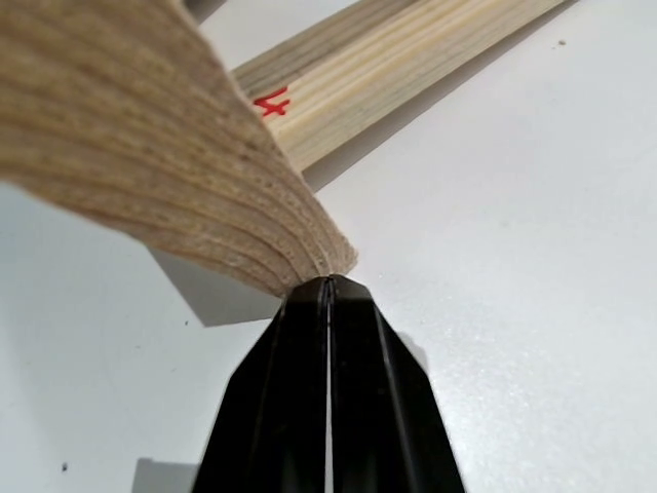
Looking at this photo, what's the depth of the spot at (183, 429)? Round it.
10 cm
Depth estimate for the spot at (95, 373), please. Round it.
11 cm
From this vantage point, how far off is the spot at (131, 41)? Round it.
4 cm
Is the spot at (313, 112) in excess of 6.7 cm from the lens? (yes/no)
Yes
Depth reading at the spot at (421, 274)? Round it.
10 cm
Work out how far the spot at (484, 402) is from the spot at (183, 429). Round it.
9 cm
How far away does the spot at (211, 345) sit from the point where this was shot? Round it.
11 cm
